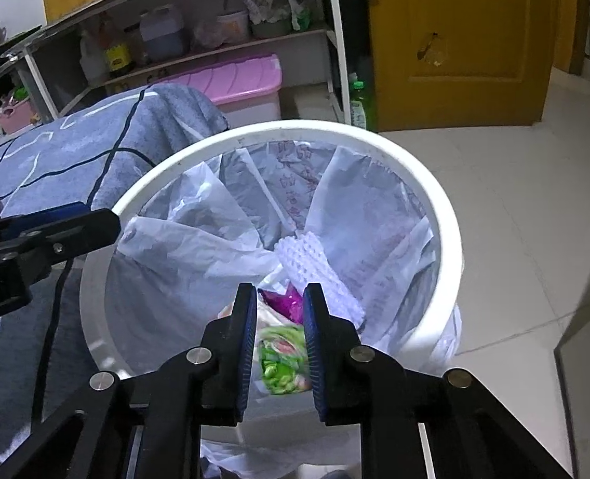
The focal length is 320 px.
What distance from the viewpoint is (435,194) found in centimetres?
18.4

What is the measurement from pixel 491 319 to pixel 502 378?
0.477 feet

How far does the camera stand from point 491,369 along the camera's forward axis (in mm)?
551

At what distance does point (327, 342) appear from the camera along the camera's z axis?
0.284ft

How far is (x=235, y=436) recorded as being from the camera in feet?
0.381

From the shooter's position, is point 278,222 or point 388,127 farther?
point 388,127

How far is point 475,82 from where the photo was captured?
0.964 m

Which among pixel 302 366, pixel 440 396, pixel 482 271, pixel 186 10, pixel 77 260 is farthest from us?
pixel 186 10

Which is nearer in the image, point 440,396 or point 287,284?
point 440,396

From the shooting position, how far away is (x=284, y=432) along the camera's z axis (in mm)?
120

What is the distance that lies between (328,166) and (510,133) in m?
1.251

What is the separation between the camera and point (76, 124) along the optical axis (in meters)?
0.379

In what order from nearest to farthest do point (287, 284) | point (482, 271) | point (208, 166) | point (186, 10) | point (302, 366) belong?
point (302, 366)
point (208, 166)
point (287, 284)
point (482, 271)
point (186, 10)

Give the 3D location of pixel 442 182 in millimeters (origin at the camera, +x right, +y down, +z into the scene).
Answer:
(473, -173, 935)

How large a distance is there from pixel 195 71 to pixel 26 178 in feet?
3.000

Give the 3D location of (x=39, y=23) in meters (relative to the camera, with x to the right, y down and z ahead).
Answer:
(-1.160, -0.968, 0.838)

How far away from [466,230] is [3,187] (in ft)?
3.355

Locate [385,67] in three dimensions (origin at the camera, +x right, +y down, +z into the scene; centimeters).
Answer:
(31.8, -57.7, 94.4)

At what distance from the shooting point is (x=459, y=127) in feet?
3.657

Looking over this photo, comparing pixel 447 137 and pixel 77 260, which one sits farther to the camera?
pixel 447 137

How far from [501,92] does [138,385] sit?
4.620ft

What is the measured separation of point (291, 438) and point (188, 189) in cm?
21.7

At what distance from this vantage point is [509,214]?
0.809m
